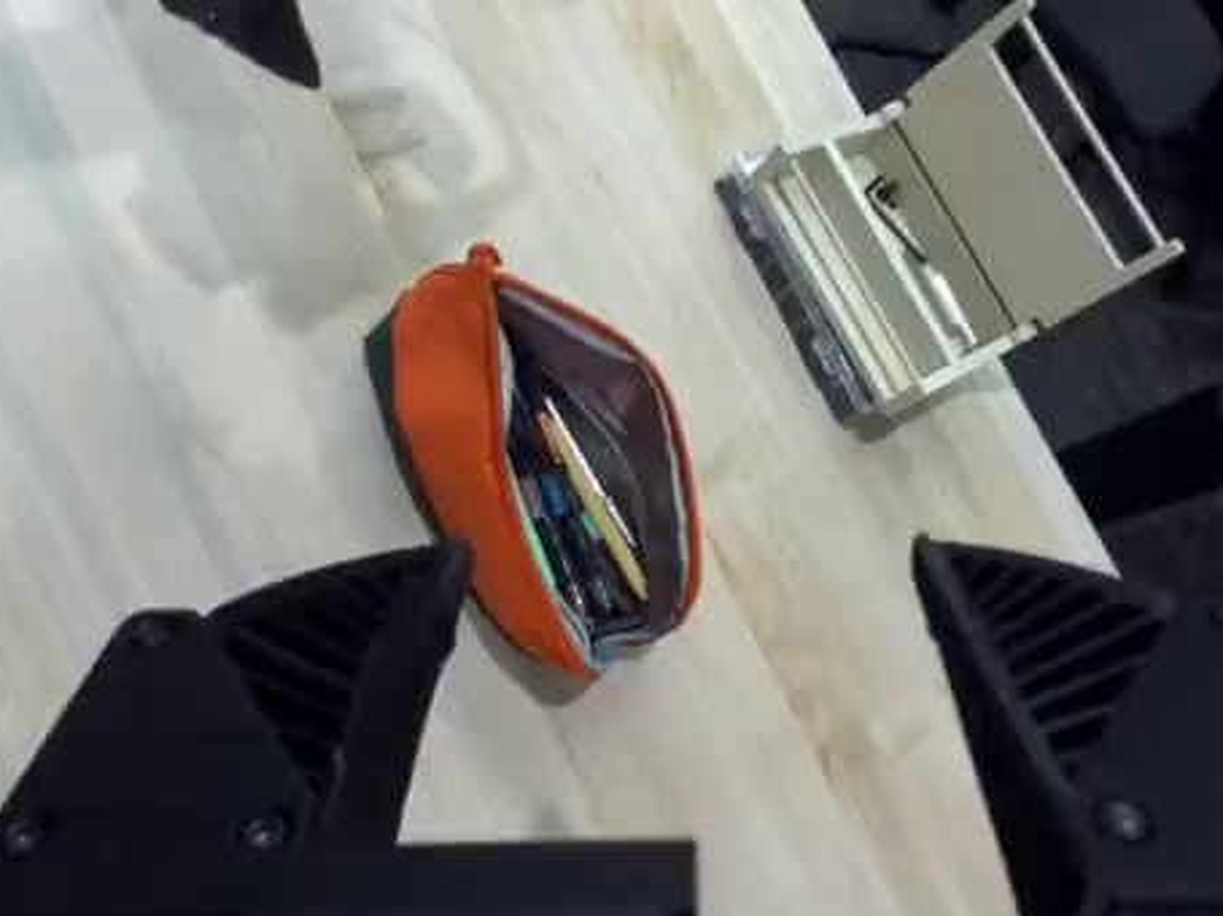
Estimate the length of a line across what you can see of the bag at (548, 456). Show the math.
True size ~ 21.8 cm
Edges: (433, 270), (660, 637)
Apparent size = sqrt((660 - 433)**2 + (637 - 270)**2) = 432 px
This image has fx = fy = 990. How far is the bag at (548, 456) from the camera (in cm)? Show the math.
Distance = focal length * true size / apparent size = 990 * 21.8 / 432 = 50.0 cm
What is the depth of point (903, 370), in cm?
63.6
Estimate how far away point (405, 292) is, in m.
0.52
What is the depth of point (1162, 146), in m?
2.58
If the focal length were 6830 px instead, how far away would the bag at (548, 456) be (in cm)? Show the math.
Distance = focal length * true size / apparent size = 6830 * 21.8 / 432 = 344.7 cm
